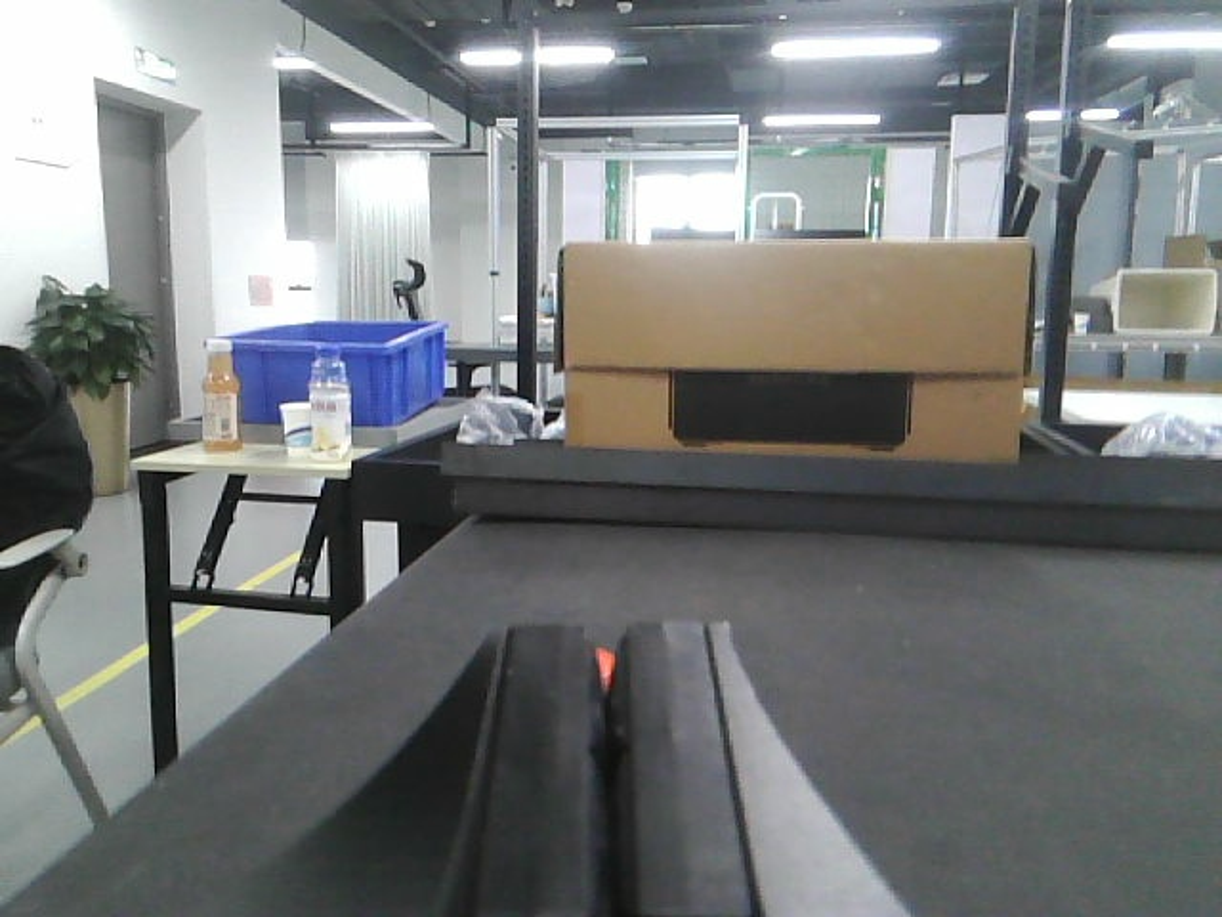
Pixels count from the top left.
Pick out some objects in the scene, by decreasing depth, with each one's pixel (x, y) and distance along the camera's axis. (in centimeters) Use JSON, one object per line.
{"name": "blue plastic crate", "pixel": [396, 371], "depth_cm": 164.8}
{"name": "clear plastic bag", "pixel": [491, 419], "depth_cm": 152.2}
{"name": "white paper cup", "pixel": [296, 426], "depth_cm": 151.1}
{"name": "clear water bottle", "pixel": [329, 388], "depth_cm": 145.4}
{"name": "brown cardboard box", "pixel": [848, 348], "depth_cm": 94.5}

